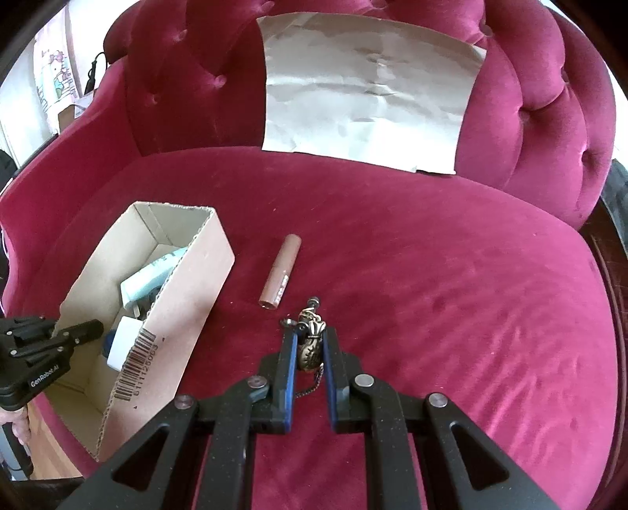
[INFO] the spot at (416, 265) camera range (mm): 217
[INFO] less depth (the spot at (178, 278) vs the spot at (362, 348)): spot at (178, 278)
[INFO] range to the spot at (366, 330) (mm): 188
